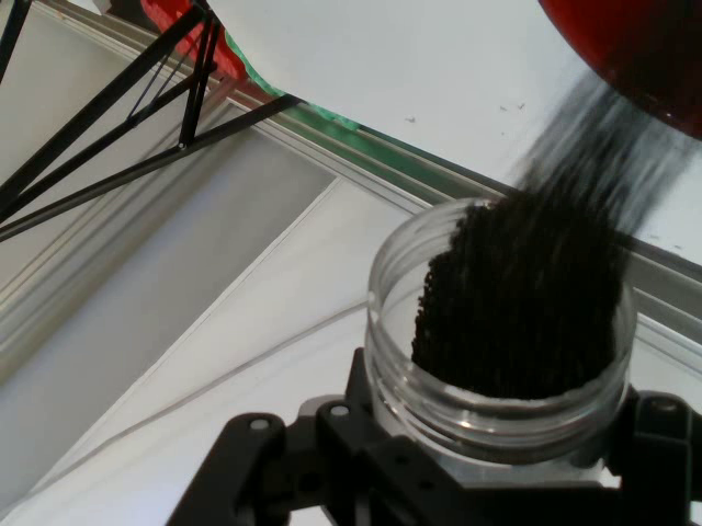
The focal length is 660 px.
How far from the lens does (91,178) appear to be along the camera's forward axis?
3.774 ft

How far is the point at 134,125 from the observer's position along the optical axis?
1.002 meters

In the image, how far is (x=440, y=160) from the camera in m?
0.779

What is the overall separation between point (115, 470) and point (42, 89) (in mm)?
1067

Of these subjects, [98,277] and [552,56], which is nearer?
[552,56]

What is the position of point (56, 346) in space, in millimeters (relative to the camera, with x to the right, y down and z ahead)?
(-441, 125, 1003)

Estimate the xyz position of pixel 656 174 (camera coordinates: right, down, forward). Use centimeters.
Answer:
(17.5, -5.1, 38.4)

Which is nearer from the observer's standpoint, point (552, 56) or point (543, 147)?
point (552, 56)

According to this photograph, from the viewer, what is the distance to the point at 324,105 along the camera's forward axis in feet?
2.310

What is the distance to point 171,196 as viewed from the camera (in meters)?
1.097

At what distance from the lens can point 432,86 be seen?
1.626 ft

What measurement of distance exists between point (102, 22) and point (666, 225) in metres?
1.473

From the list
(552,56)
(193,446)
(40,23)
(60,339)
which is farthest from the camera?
(40,23)

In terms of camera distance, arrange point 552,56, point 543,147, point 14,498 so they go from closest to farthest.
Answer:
point 552,56, point 543,147, point 14,498

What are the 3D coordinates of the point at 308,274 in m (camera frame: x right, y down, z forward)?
(-0.056, 0.015, 0.875)

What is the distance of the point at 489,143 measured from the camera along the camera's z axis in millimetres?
498

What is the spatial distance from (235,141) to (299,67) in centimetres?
48.3

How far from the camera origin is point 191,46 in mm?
1092

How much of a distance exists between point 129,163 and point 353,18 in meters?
0.753

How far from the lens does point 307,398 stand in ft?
2.485

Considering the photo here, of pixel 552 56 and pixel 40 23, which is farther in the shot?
pixel 40 23

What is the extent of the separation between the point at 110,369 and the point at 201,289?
0.537 feet

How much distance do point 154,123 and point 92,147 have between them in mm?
263
